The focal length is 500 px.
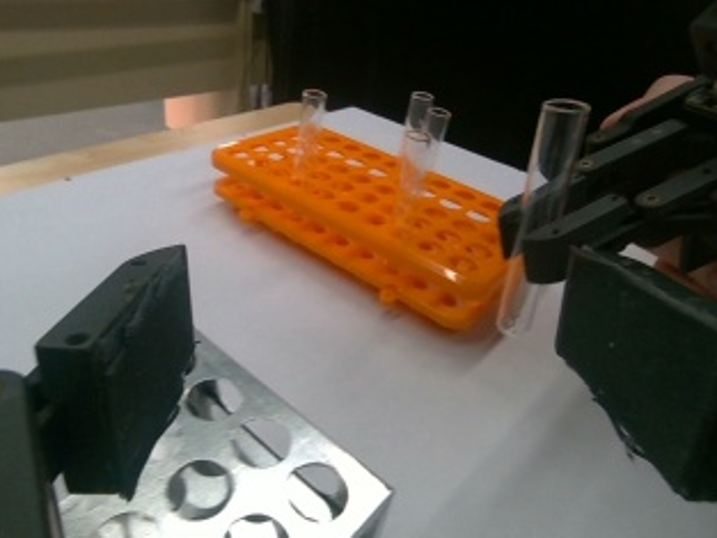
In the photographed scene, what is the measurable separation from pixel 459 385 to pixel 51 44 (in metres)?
1.578

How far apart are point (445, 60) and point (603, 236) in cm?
116.5

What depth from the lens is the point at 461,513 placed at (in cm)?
22.6

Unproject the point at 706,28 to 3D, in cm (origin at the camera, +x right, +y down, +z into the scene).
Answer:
(13.0, -9.0, 19.4)

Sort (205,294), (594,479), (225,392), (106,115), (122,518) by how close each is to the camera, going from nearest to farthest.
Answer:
(122,518) < (225,392) < (594,479) < (205,294) < (106,115)

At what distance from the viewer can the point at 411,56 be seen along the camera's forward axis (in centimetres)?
129.6

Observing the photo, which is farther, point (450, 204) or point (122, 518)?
point (450, 204)

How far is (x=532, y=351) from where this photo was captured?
0.323 m

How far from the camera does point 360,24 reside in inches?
53.77

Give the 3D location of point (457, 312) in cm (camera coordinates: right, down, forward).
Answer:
(6.0, 2.7, 30.9)

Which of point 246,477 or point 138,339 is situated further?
point 246,477

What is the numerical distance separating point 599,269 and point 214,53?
190.5 cm

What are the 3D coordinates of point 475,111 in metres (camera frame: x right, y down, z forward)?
(0.280, -0.382, 1.219)

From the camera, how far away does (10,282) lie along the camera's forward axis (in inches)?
11.92

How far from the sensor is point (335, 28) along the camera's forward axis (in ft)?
4.654

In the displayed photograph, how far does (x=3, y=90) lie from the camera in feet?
4.317

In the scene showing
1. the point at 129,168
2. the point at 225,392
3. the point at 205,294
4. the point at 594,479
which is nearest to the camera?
the point at 225,392

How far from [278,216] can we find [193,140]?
0.865 ft

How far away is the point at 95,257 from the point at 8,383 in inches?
12.28

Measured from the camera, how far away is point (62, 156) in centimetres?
49.9

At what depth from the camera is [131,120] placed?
2197mm

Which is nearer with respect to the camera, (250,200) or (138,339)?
(138,339)

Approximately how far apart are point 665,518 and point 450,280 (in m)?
0.152
